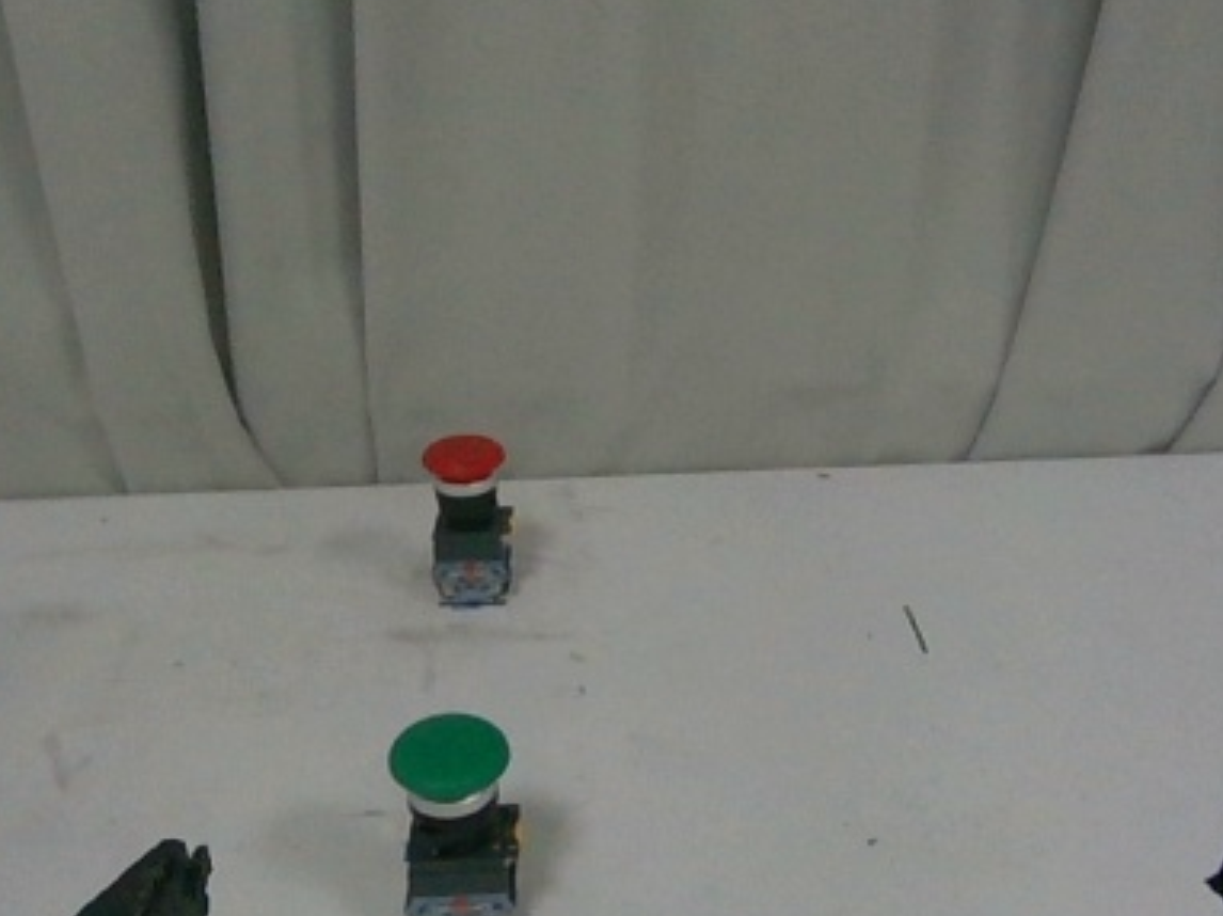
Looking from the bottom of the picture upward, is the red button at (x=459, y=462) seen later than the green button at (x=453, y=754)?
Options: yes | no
yes
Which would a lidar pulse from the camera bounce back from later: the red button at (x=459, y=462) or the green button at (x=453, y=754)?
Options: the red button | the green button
the red button
